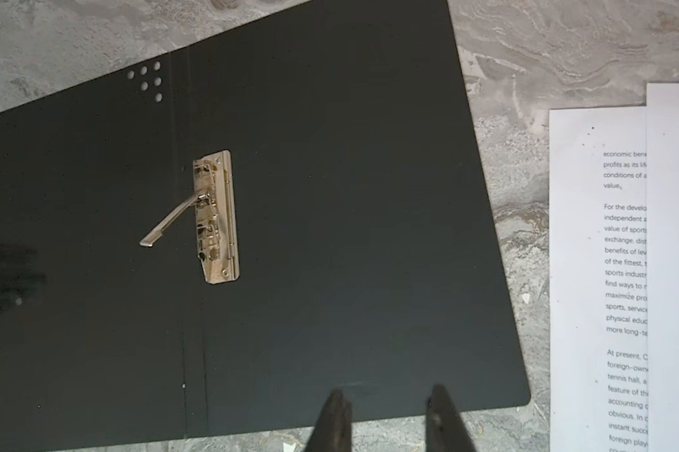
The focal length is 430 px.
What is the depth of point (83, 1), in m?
0.443
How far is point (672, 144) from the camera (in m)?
0.267
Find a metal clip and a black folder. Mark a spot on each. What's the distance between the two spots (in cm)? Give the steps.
Metal clip: pixel (213, 166), depth ≈ 35.9 cm
Black folder: pixel (366, 303), depth ≈ 30.4 cm
Difference in the image plane ≈ 15.9 cm
Depth difference = 35.9 - 30.4 = 5.5 cm
Total distance = sqrt(difference in the image plane^2 + depth difference^2) = sqrt(15.9^2 + 5.5^2) = 16.8 cm
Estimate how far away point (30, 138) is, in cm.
42.7
